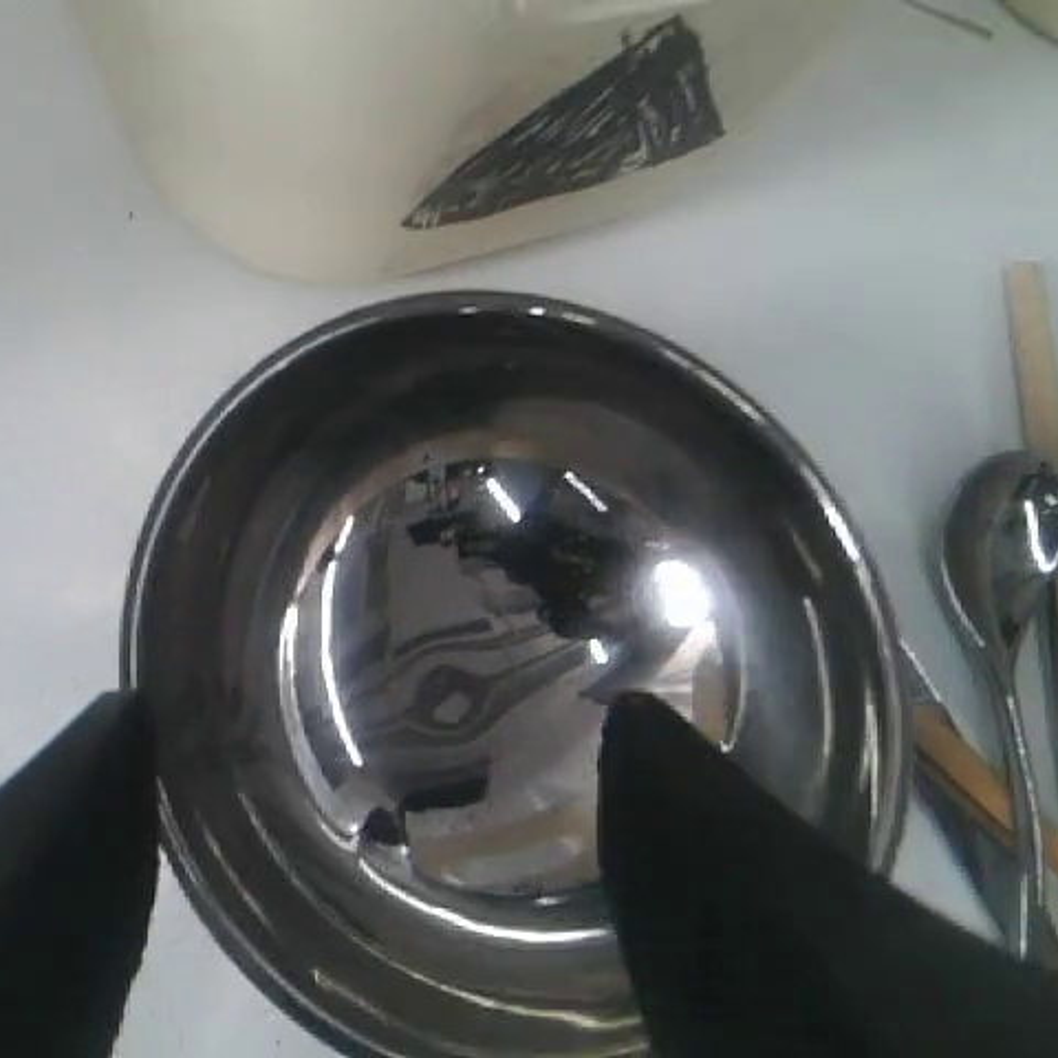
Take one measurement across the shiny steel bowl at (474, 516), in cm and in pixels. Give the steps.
True size ≈ 11.2 cm
Opposite edges: (190, 897), (798, 452)
Apparent size = √((798 - 190)² + (897 - 452)²) = 753 px
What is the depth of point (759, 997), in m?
0.08
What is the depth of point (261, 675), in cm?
16.8
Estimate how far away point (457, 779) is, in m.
0.17
